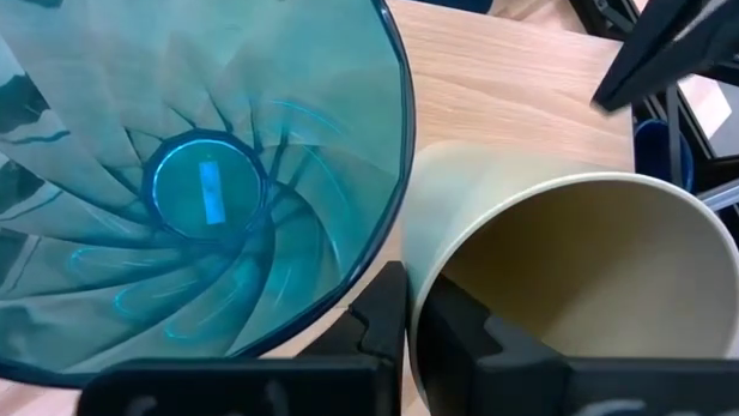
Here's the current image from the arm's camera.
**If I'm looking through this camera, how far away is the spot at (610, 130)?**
30.7 cm.

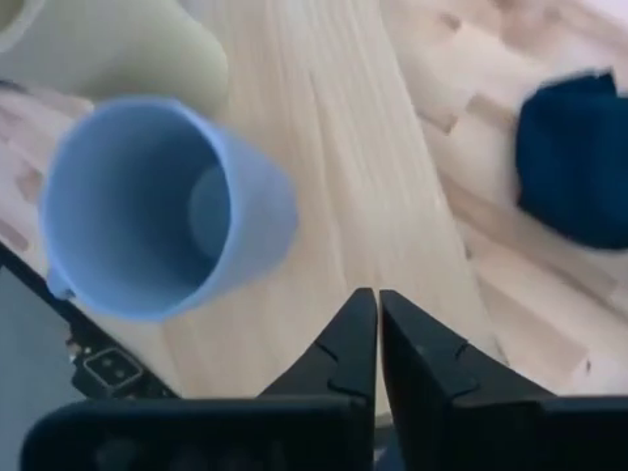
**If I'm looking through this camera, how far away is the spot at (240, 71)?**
26.5 cm.

